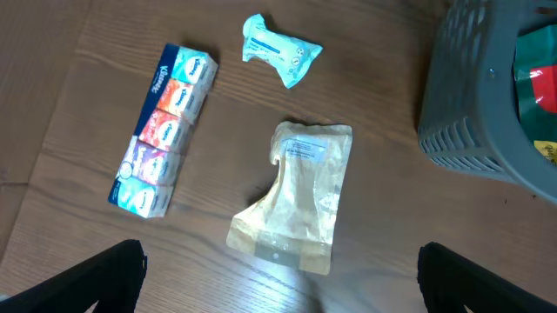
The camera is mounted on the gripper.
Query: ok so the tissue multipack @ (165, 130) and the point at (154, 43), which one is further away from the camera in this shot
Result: The point at (154, 43)
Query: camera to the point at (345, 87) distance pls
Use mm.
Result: About 455 millimetres
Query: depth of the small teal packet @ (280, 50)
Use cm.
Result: About 42.9 centimetres
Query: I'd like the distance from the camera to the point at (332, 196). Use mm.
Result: About 428 millimetres
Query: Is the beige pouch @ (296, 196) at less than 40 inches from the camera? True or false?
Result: True
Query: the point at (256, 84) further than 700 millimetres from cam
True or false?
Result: False
